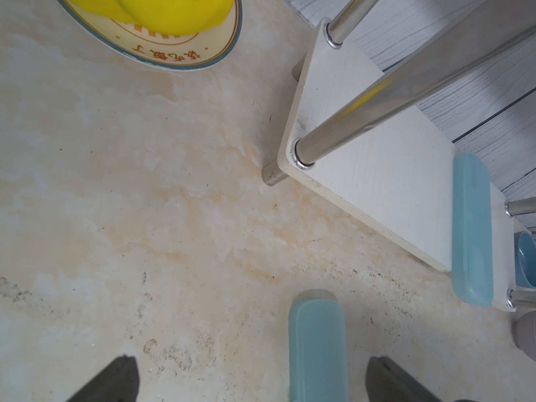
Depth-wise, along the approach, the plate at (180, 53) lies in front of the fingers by 245 millimeters.
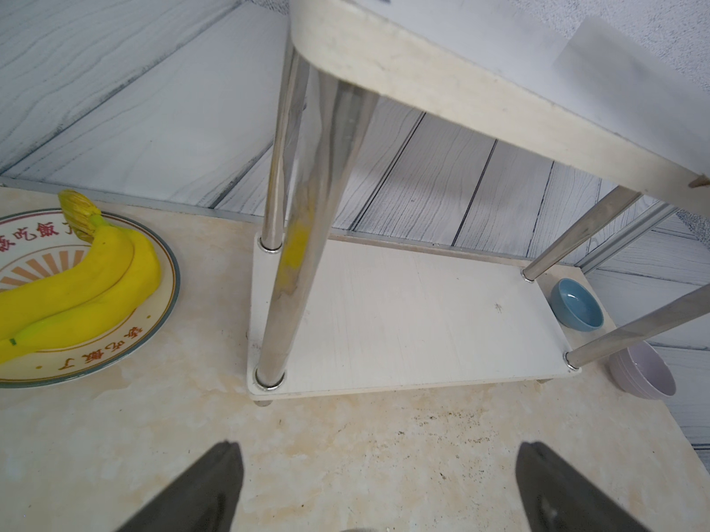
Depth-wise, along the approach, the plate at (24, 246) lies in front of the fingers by 235 millimeters.
